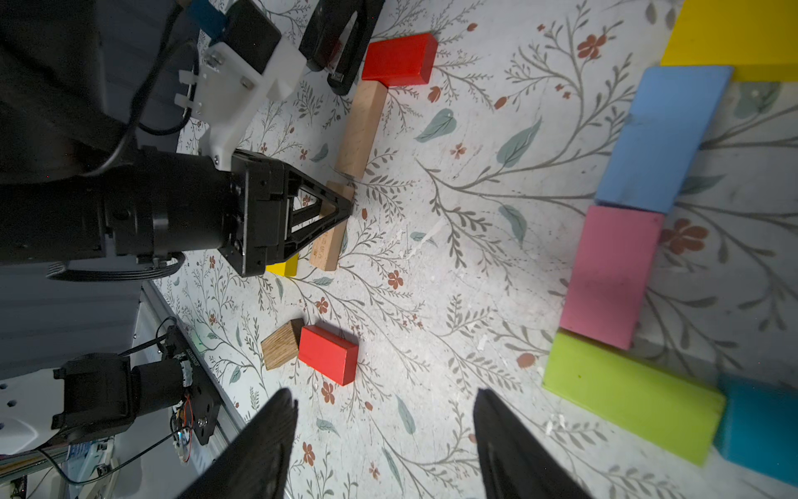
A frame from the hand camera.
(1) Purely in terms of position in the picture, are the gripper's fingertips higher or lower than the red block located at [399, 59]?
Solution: The gripper's fingertips are lower in the picture.
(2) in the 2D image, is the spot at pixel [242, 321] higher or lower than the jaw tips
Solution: The spot at pixel [242, 321] is higher in the 2D image.
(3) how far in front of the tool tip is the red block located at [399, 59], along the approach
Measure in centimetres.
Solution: 19.3 centimetres or so.
